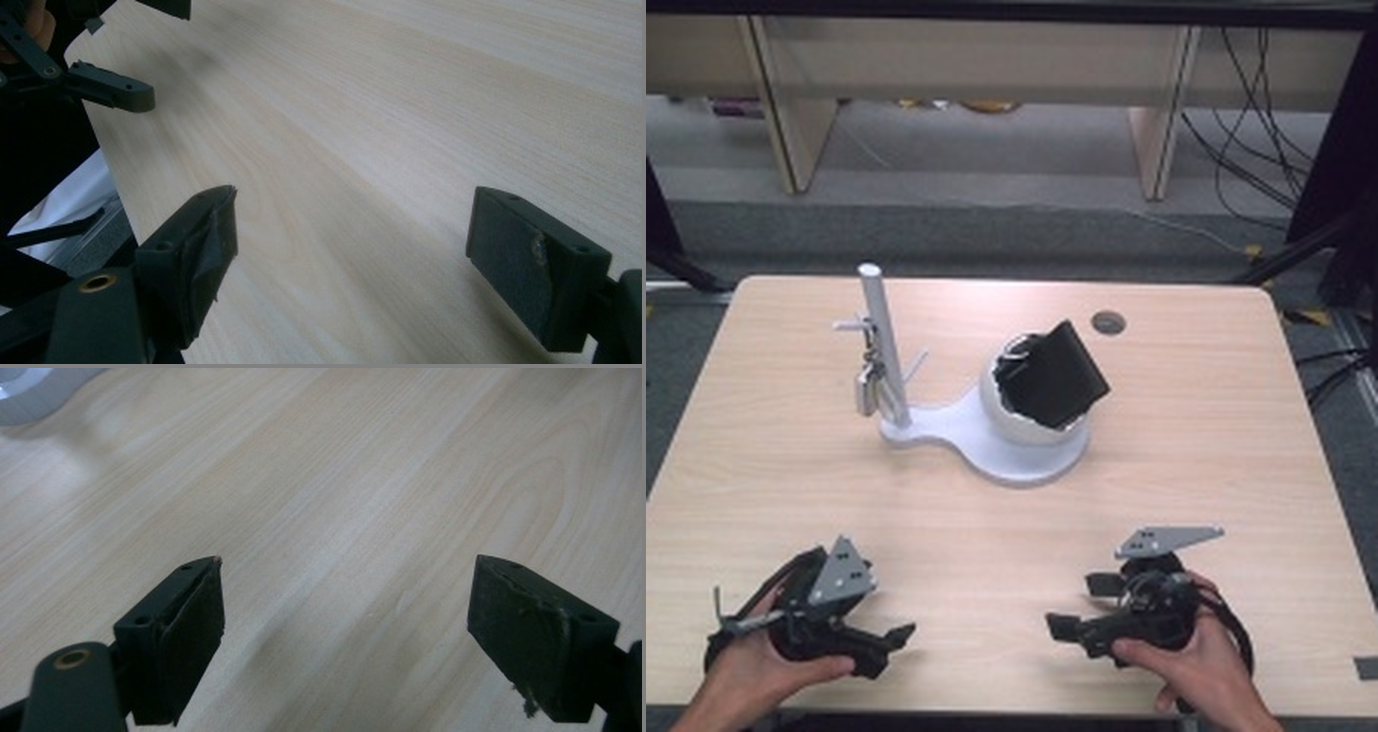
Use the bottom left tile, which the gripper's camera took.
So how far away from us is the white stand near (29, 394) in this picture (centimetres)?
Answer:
17.3
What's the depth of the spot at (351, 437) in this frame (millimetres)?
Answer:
169
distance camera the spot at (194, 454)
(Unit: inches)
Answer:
6.6
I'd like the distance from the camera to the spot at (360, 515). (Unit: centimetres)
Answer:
14.8
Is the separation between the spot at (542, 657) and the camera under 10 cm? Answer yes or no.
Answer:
yes
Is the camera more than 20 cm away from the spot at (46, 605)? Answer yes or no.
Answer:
no
